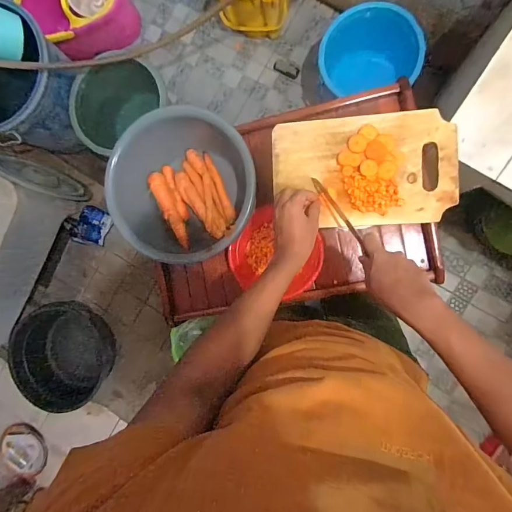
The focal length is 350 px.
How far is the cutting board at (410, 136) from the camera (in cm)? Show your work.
Edges: (272, 179), (458, 163)
True size ≈ 31.1 cm
Apparent size = √((458 − 272)² + (179 − 163)²) = 187 px
Depth = focal length × true size ÷ apparent size = 350 × 31.1 ÷ 187 = 58.2 cm
